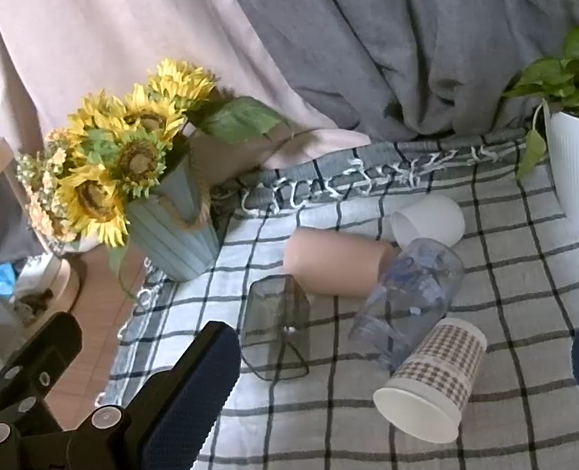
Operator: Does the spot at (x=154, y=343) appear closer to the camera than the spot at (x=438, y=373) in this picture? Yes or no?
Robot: no
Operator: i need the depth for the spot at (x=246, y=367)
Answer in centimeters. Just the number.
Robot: 47
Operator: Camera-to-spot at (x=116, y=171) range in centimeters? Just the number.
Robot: 44
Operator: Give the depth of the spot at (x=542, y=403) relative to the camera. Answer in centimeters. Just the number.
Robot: 31
